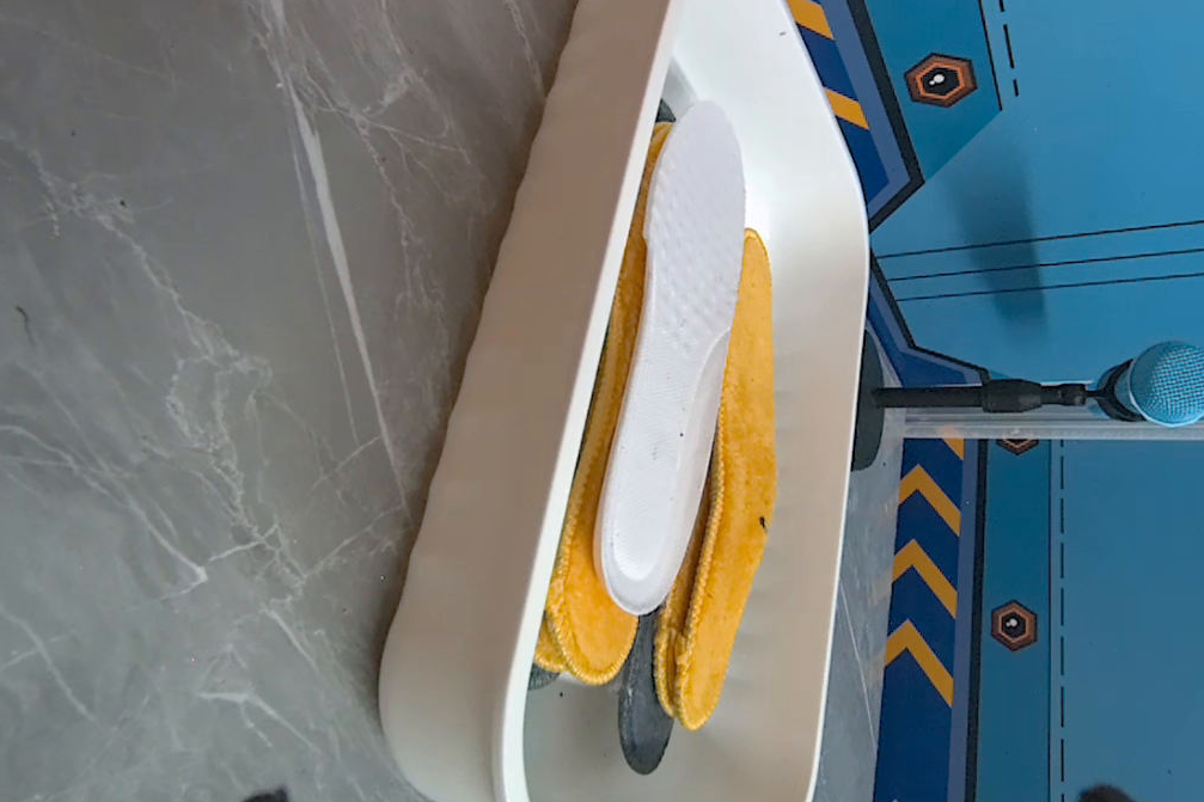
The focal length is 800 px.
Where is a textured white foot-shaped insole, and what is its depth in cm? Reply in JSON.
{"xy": [695, 221], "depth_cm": 35.1}
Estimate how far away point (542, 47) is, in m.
0.34
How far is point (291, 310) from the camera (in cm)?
23.3
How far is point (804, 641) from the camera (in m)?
0.42
